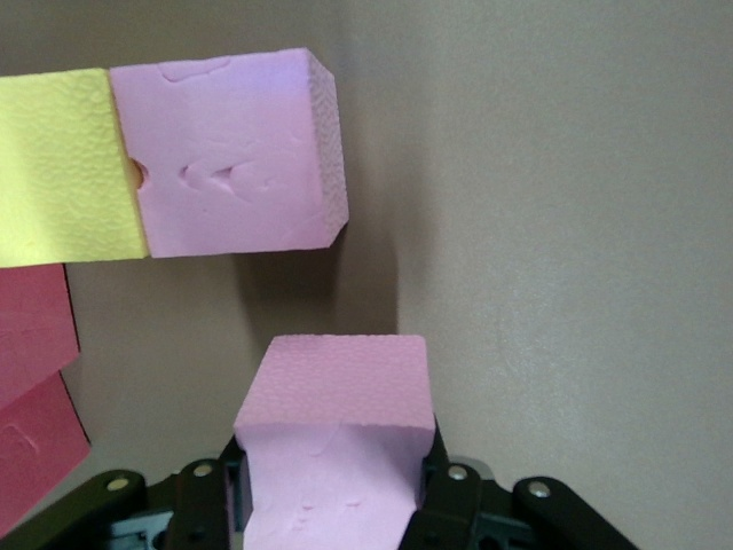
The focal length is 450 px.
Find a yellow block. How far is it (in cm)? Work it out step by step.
Position in the image: (64, 165)
Edges: (62, 73), (74, 261)
Size in pixels = √((74 - 62)² + (261 - 73)²) = 188 px
Real size ≈ 5.9 cm
Depth = focal length · real size / size in pixels = 450 · 5.9 / 188 = 14.1 cm
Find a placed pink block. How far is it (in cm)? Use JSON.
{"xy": [229, 156], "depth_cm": 13.8}
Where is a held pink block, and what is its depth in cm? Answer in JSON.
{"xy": [335, 447], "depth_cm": 12.1}
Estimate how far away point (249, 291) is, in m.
0.213
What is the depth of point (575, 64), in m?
0.172
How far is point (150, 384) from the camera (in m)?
0.233
